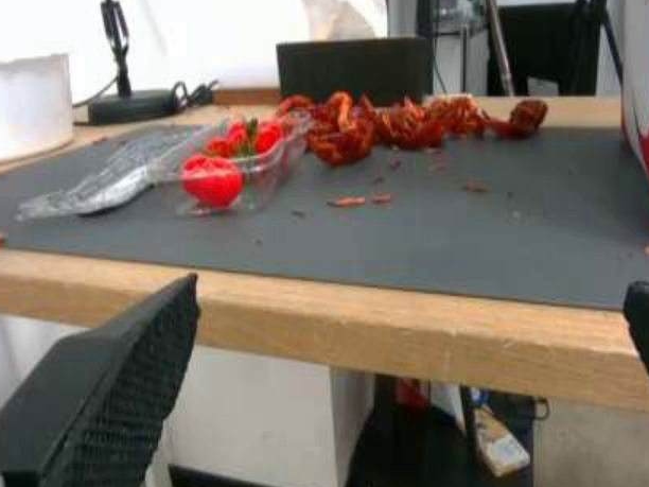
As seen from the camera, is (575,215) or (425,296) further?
(575,215)

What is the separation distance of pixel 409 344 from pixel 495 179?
23.2 centimetres

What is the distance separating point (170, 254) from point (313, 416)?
866mm

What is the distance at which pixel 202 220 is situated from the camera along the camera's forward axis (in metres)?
0.41

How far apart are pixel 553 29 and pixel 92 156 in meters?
2.50

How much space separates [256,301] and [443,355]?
106mm

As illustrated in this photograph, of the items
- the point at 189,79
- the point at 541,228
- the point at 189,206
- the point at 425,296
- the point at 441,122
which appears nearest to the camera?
the point at 425,296

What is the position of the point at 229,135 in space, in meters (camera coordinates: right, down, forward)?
(-0.094, -0.081, 0.528)

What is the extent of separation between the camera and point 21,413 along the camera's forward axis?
0.272 ft

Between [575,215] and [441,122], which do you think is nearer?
[575,215]

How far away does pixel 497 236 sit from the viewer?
339 millimetres

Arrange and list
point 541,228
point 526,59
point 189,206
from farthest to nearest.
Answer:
point 526,59, point 189,206, point 541,228

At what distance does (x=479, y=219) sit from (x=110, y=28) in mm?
769

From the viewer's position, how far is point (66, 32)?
1.14 metres

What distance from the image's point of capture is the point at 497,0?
2762 millimetres

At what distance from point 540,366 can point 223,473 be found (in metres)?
1.21

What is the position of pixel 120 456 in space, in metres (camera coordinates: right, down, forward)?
(-0.035, 0.028, 0.092)

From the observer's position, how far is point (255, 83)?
3.181 feet

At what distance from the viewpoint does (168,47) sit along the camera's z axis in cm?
106.6

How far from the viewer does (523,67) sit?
8.870 feet

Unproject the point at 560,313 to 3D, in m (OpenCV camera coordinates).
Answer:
(0.121, 0.027, 0.253)

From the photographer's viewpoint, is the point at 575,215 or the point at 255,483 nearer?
the point at 575,215

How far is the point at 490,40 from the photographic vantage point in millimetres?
2721
